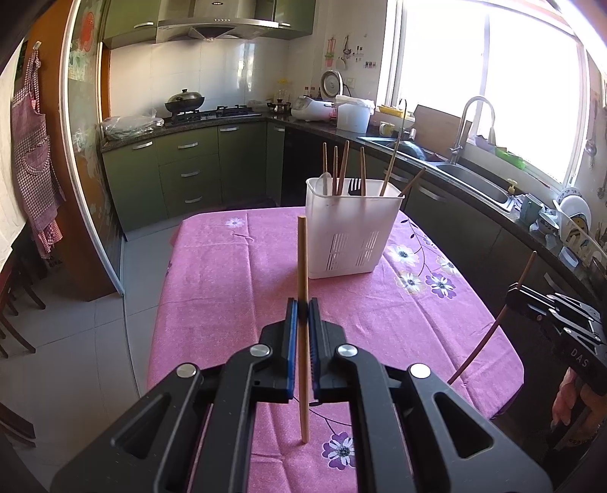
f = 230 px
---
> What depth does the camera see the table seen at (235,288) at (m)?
0.362 m
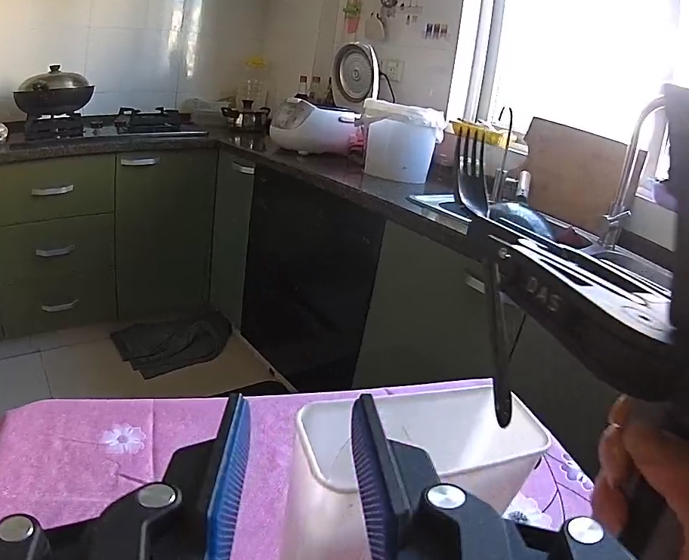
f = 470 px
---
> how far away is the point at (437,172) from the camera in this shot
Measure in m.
1.490 m
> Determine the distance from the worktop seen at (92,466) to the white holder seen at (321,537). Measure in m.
0.245 m
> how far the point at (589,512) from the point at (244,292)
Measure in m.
1.460 m
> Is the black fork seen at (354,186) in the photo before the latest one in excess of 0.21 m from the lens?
yes
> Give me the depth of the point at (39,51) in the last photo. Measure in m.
1.460 m
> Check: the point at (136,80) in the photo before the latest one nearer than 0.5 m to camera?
no
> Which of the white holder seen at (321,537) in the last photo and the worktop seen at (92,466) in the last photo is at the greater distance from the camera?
the worktop
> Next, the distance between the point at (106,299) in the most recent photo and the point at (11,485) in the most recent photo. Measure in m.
1.462 m
